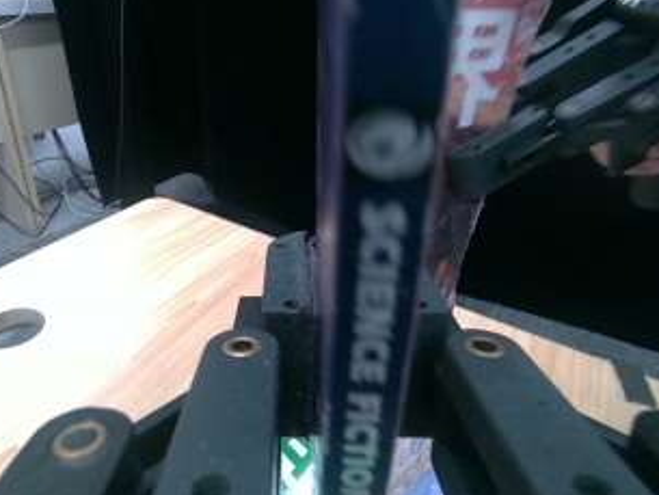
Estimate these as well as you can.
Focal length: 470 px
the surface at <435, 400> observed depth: 0.078 m
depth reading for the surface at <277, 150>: 1.459 m
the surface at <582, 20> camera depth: 0.217 m
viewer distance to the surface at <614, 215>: 1.074 m
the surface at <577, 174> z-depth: 1.064 m
